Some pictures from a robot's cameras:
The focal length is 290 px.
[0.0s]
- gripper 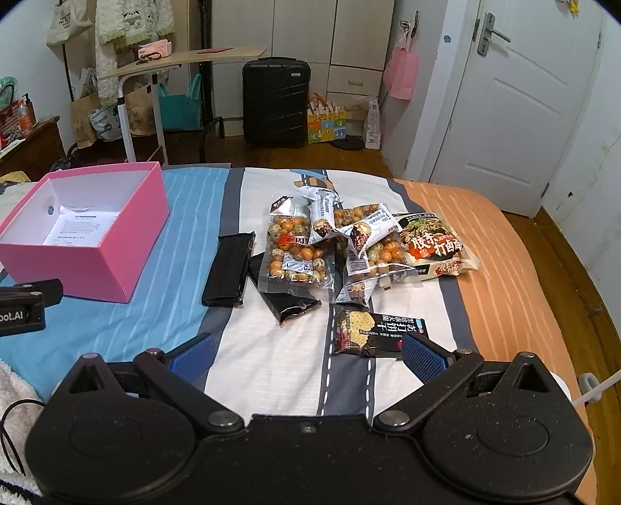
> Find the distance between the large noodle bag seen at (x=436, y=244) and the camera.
15.3 in
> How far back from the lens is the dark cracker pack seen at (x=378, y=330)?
12.6 in
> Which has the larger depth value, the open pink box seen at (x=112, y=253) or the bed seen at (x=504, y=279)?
the bed
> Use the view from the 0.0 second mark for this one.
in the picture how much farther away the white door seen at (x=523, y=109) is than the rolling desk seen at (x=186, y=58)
9.3 in
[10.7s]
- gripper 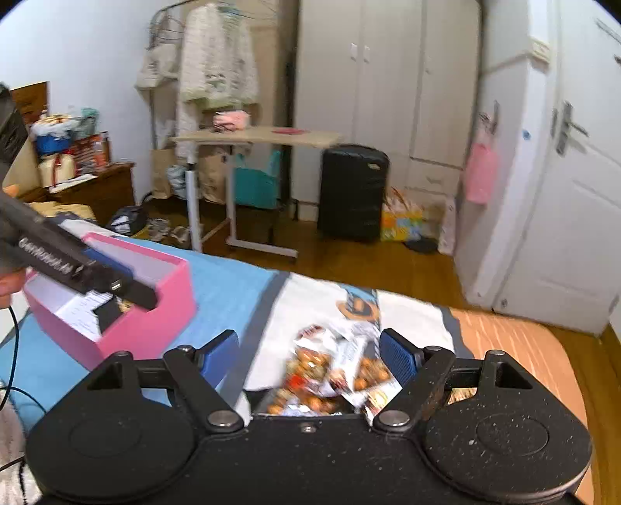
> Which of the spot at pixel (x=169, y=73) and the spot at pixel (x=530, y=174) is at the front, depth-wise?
the spot at pixel (x=530, y=174)
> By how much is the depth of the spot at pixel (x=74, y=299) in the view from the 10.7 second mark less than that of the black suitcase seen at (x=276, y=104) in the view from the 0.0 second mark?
37.1 in
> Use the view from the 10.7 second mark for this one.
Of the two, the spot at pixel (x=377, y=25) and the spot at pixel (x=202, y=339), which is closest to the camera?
the spot at pixel (x=202, y=339)
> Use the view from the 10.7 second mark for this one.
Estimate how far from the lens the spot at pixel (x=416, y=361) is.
3.6 in
